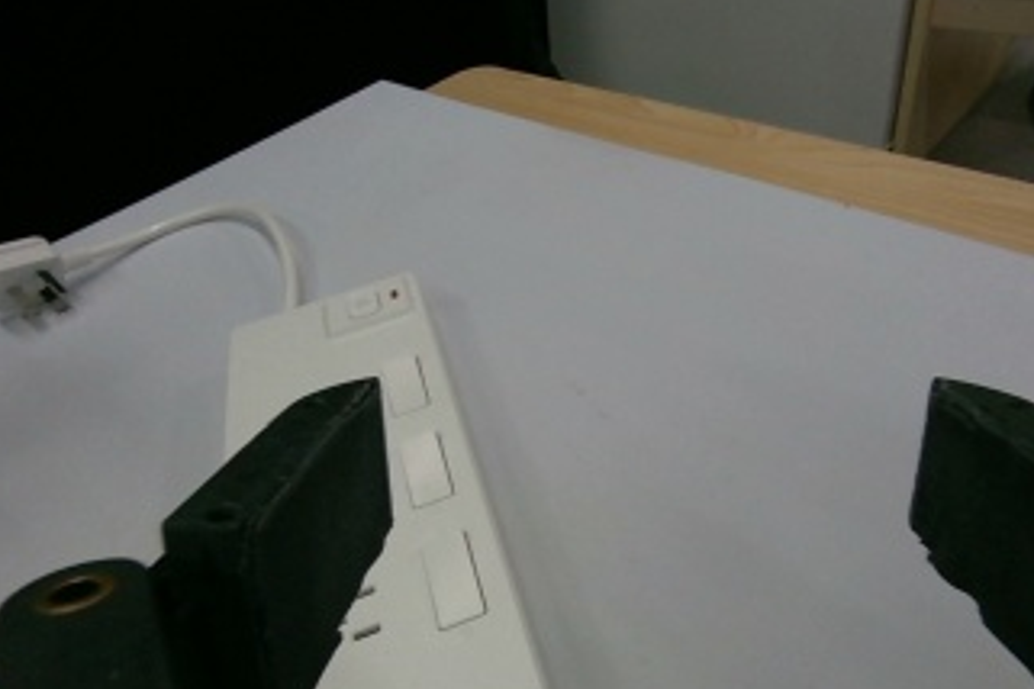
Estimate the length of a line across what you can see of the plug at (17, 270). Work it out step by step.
True size: about 3.8 cm
Edges: (13, 243), (25, 313)
Size in pixels = sqrt((25 - 13)^2 + (313 - 243)^2) = 71 px
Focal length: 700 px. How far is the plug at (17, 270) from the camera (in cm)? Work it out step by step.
Distance from the camera = focal length * true size / size in pixels = 700 * 3.8 / 71 = 37.5 cm
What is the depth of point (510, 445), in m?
0.266
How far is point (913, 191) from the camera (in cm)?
38.2
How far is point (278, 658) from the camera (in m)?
0.069
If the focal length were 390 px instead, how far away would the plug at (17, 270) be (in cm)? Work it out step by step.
Distance from the camera = focal length * true size / size in pixels = 390 * 3.8 / 71 = 20.9 cm
